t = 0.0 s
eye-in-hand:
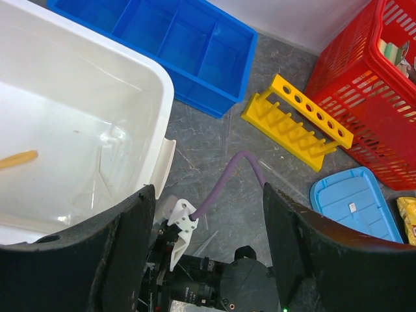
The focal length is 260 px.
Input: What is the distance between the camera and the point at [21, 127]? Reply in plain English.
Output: Somewhere near 38.9 centimeters.
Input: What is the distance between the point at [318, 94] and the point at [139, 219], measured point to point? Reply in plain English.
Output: It comes to 56.0 centimeters.
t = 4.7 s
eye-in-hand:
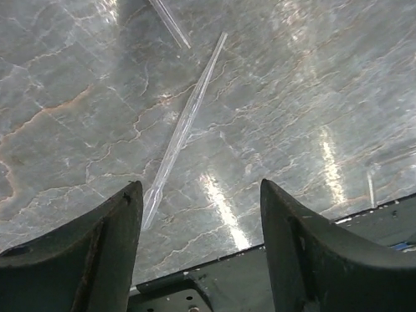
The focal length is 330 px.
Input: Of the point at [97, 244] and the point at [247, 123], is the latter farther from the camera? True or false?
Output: True.
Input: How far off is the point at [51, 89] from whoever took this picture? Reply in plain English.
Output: The camera is 18.5 centimeters from the point at [51, 89].
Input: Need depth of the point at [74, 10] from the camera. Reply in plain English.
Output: The camera is 16.2 centimeters from the point at [74, 10].
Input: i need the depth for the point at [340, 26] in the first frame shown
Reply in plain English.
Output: Roughly 70.3 centimeters.
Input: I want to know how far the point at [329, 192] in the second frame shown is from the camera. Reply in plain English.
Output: Somewhere near 25.8 centimeters.
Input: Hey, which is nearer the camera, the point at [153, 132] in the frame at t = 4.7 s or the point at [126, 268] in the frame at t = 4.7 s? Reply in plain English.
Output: Closer: the point at [126, 268] in the frame at t = 4.7 s
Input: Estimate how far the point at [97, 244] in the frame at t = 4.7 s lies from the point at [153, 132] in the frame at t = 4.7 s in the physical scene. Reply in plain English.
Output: Roughly 12.9 centimeters.
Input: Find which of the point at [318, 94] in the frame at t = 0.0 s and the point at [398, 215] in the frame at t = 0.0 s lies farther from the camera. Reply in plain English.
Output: It's the point at [398, 215] in the frame at t = 0.0 s.
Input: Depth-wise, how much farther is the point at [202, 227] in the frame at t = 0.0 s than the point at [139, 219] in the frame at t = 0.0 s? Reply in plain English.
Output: by 34.8 centimeters
